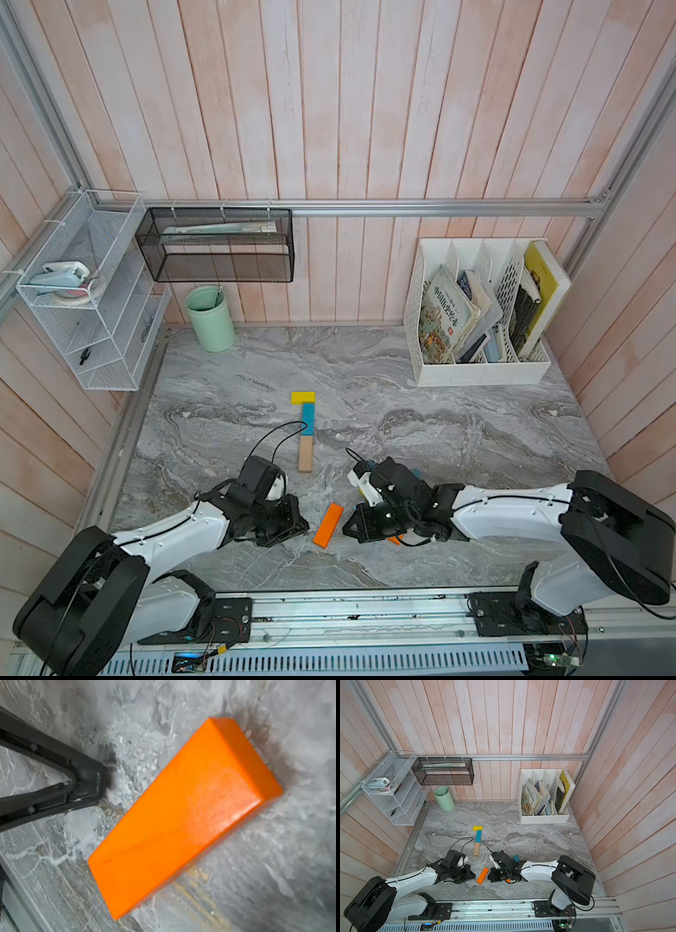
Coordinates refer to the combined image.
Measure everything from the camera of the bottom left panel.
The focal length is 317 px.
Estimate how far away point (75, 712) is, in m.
0.163
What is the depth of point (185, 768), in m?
0.101
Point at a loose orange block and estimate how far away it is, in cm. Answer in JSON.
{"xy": [187, 812], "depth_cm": 10.3}
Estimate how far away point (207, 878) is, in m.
0.119
